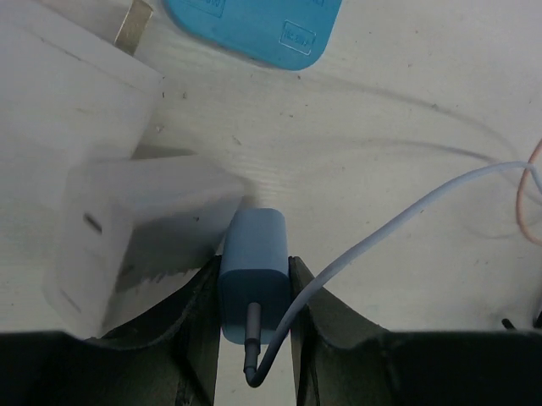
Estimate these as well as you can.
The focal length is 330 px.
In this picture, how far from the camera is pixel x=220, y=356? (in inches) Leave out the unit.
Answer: 4.2
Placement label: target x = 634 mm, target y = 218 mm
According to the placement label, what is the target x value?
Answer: 634 mm
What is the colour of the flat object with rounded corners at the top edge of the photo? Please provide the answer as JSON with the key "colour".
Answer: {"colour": "blue"}
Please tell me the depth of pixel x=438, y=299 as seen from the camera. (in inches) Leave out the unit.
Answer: 11.0
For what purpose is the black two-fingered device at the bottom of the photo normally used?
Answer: It is normally used to grasp and hold objects.
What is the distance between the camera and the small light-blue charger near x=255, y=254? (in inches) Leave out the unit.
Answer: 4.8
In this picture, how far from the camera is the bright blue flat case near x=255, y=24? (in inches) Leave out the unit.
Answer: 4.7
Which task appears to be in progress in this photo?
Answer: Gripping a small corded object
